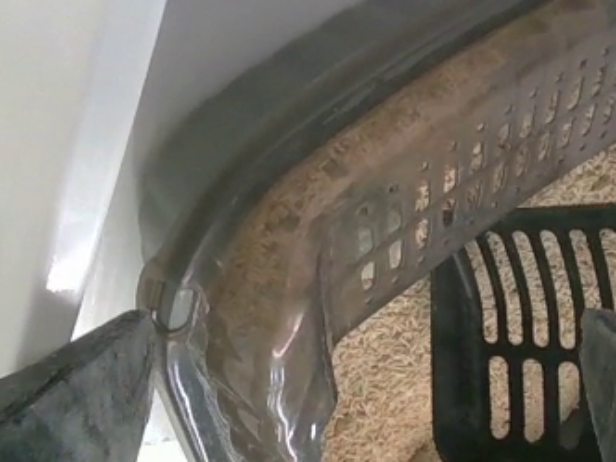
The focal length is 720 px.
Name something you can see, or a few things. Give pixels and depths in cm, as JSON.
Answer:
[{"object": "slotted black scoop", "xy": [548, 349], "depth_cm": 25.8}]

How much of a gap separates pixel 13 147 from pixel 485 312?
17.3 cm

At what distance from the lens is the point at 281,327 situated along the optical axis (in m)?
0.167

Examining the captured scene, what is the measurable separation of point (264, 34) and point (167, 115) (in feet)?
0.127

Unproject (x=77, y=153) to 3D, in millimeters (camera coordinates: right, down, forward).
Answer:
(-62, -21, 203)

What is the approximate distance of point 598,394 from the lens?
13.4 cm

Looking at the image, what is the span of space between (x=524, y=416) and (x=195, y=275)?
157 mm

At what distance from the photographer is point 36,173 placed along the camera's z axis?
0.200 m

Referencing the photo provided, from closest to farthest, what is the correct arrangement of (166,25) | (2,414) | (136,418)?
(2,414) < (136,418) < (166,25)

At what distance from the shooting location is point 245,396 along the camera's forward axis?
17.5cm

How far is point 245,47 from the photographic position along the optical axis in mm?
224

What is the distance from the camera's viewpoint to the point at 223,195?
0.543 ft

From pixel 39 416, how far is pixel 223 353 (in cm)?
7.1

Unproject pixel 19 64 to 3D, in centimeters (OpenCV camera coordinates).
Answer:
(-7.0, -4.1, 18.3)

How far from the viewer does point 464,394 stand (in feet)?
0.916

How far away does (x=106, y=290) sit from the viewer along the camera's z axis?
241mm

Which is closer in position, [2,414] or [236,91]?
[2,414]

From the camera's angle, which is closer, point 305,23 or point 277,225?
point 277,225
